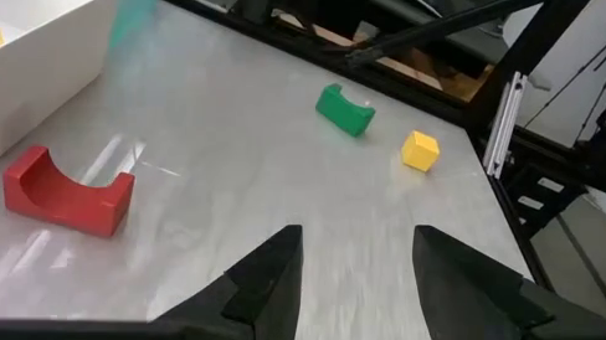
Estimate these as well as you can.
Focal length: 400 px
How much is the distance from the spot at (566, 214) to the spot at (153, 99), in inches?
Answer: 108.5 inches
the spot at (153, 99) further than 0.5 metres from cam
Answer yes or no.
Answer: No
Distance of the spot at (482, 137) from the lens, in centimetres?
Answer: 58.6 centimetres or so.
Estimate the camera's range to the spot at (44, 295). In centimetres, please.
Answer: About 20.6 centimetres from the camera.
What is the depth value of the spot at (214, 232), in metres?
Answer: 0.280 metres or so.
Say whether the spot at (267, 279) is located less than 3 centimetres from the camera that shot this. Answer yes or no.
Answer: No
